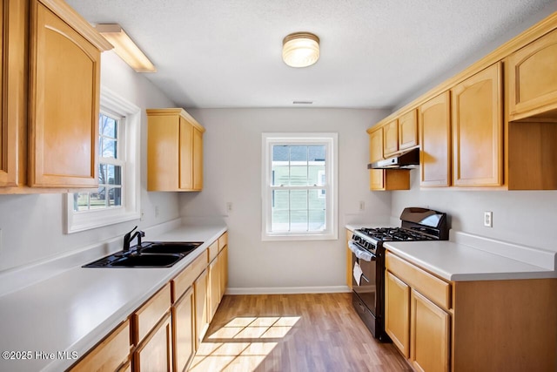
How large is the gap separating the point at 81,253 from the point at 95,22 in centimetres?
146

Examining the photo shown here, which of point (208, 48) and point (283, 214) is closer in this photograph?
point (208, 48)

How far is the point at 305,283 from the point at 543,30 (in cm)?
318

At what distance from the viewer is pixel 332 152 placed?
3.61 m

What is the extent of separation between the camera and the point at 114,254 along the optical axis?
1885mm

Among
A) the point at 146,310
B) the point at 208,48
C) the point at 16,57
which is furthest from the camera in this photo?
the point at 208,48

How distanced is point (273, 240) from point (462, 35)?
9.15ft

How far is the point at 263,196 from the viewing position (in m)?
3.54

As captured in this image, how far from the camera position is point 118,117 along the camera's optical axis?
2309mm

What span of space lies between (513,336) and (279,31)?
2333 millimetres

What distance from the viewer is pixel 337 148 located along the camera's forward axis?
357cm

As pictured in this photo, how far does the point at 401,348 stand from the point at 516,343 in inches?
30.9

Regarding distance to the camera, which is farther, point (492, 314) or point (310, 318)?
point (310, 318)

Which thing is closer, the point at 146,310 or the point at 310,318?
the point at 146,310

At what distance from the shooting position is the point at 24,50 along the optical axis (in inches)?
37.8

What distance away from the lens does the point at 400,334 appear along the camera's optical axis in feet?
6.91

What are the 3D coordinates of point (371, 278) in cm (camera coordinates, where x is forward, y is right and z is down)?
(252, 88, 88)

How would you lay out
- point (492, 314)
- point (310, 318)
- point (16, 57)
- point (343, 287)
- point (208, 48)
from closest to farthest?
point (16, 57)
point (492, 314)
point (208, 48)
point (310, 318)
point (343, 287)

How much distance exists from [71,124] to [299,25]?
4.63ft

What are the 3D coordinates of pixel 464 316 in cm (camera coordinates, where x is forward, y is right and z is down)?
(150, 105, 74)

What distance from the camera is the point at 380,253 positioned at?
240cm

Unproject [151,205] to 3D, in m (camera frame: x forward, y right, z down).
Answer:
(2.67, -1.28, 0.19)

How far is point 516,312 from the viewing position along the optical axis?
1.51m
